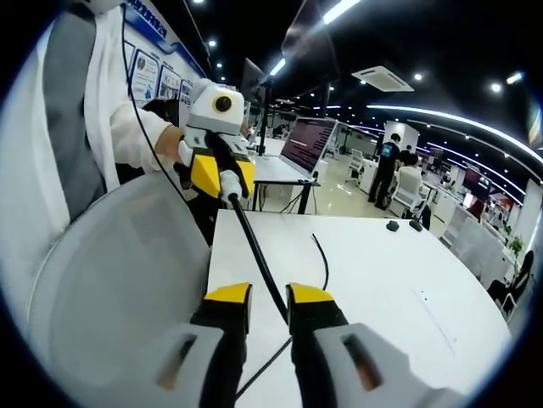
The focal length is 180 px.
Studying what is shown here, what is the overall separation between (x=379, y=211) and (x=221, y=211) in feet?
10.767

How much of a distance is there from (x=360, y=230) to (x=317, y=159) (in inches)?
13.58

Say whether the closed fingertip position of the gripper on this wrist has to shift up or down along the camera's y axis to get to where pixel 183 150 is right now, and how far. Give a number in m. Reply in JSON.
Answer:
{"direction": "up", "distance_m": 0.122}

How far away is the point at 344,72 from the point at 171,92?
10.812 ft

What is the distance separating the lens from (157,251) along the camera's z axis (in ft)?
0.837

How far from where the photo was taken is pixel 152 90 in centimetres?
156.3

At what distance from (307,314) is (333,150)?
20.023 feet

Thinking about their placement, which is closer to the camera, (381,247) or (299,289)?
(299,289)

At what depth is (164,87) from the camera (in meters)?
1.837

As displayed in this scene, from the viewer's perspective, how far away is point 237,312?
0.072 m

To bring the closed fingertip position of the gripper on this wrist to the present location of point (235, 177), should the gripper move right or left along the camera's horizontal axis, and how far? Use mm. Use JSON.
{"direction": "left", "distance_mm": 38}

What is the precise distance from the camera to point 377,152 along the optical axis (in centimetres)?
508.4

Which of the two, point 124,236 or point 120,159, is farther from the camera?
point 120,159

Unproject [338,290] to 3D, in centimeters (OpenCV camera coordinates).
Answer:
(16.4, 21.1, 38.5)

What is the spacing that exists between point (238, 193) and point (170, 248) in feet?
0.782

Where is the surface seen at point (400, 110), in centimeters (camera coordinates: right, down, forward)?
(383.8, -280.6, 376.7)

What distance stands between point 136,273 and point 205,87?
0.280 meters

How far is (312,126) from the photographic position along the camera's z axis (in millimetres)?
710

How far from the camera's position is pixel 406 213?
7.982 ft

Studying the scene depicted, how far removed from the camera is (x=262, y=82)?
137.7 cm

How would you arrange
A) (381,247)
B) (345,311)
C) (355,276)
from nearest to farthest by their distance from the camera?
1. (345,311)
2. (355,276)
3. (381,247)

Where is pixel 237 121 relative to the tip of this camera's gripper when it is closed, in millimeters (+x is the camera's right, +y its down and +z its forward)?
(-52, -177, 100)

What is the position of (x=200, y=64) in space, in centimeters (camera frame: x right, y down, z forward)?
(-158.6, -313.2, 283.1)

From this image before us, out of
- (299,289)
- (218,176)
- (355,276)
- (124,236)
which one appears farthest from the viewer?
(355,276)

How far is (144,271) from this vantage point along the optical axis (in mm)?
210

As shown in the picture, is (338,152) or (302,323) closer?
(302,323)

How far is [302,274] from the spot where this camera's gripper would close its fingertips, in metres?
0.327
